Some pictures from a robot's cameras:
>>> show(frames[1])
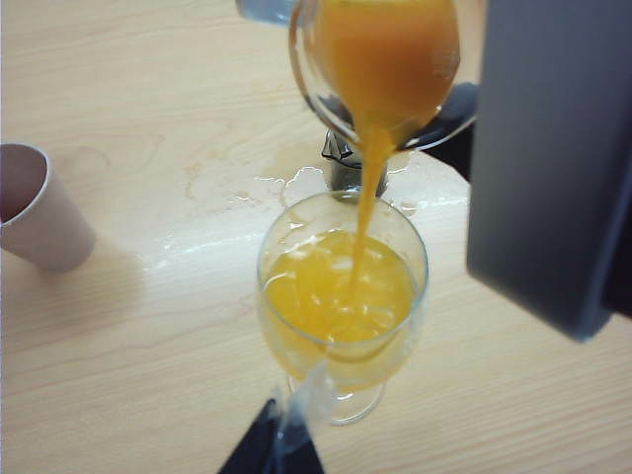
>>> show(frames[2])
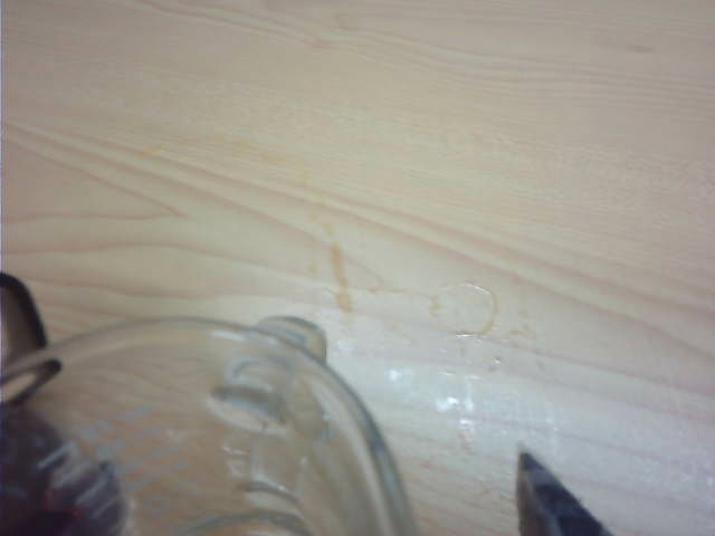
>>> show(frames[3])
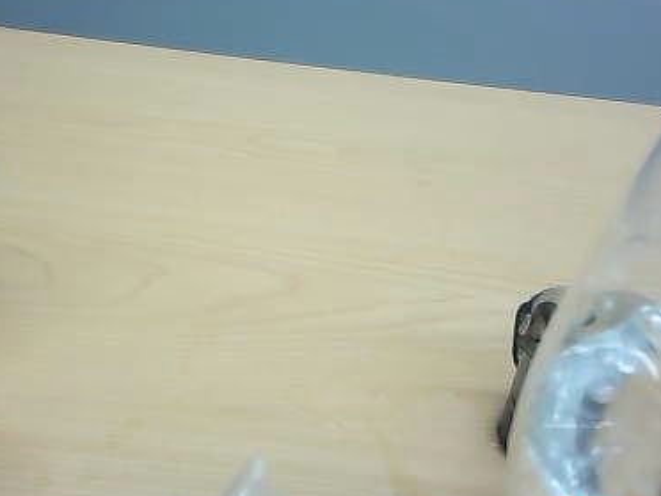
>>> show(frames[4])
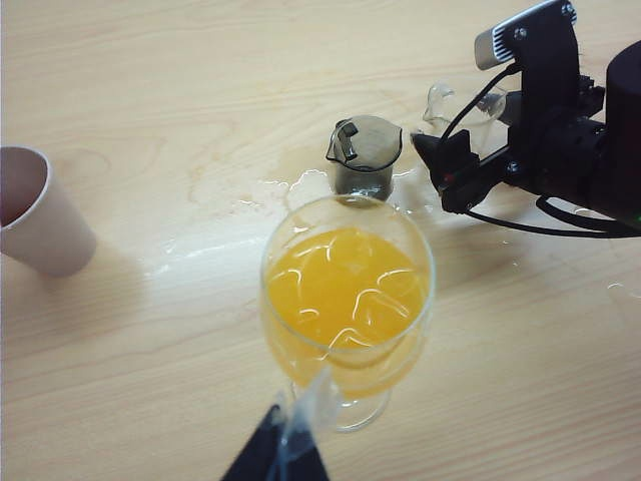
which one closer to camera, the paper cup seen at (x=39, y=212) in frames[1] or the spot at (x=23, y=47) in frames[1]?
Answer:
The paper cup seen at (x=39, y=212) in frames[1] is closer to the camera.
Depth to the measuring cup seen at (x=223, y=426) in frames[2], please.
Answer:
Somewhere near 14.0cm.
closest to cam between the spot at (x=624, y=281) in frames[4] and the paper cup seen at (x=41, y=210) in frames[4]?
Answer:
The paper cup seen at (x=41, y=210) in frames[4] is closer.
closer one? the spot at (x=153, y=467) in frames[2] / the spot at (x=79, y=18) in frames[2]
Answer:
The nearer one is the spot at (x=153, y=467) in frames[2].
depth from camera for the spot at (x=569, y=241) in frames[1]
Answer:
Somewhere near 6.5cm.
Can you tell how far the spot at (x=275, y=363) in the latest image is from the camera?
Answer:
34.7cm.
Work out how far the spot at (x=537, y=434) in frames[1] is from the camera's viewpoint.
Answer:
31.8cm from the camera.
